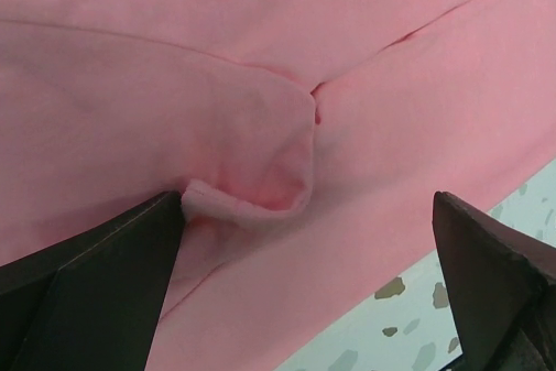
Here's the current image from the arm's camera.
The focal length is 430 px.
- How far does the hand need to go straight ahead to be even with the pink cloth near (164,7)?
- 4.0 centimeters
- If the gripper were to line up with the pink cloth, would it shift left or right?
- left
